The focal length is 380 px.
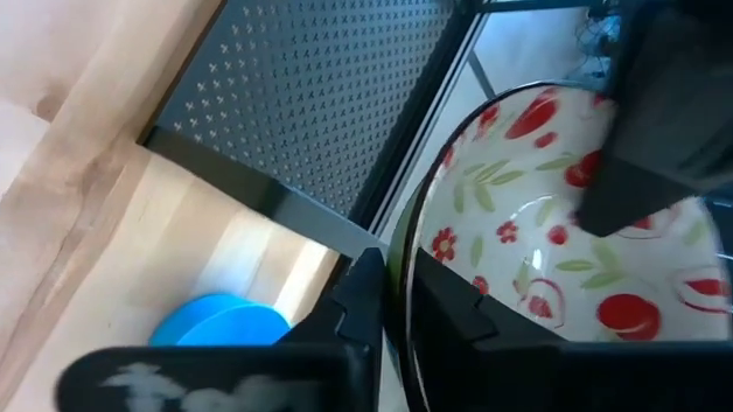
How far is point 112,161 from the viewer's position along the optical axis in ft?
0.777

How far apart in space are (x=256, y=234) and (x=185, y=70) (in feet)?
0.464

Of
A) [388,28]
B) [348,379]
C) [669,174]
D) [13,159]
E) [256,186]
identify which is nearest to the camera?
[348,379]

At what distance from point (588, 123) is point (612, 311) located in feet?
0.230

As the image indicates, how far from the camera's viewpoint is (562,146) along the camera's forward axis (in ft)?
0.416

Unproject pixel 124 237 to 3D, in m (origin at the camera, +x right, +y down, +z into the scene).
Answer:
(-0.163, 0.021, 0.254)

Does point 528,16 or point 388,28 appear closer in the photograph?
point 388,28

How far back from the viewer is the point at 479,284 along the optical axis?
13.0 cm

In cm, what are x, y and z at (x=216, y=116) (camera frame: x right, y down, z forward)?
(-10.8, -6.5, 27.3)

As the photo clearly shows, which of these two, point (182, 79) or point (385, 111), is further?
point (385, 111)

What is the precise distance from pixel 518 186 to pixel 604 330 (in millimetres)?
63

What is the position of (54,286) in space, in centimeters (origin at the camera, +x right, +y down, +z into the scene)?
(-19.3, 5.0, 23.3)

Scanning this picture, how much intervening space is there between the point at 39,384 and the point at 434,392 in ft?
0.939

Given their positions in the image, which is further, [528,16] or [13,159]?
[528,16]

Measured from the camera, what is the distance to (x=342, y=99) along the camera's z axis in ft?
1.153

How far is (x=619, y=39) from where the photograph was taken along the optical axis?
0.112 m

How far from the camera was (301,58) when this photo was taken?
310mm

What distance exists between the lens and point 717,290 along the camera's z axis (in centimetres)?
12.9

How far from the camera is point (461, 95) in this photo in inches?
81.20

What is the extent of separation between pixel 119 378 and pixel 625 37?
139 mm

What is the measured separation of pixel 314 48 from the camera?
315mm

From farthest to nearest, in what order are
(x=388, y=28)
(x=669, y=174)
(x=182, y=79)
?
(x=388, y=28) → (x=182, y=79) → (x=669, y=174)

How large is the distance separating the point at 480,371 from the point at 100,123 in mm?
256
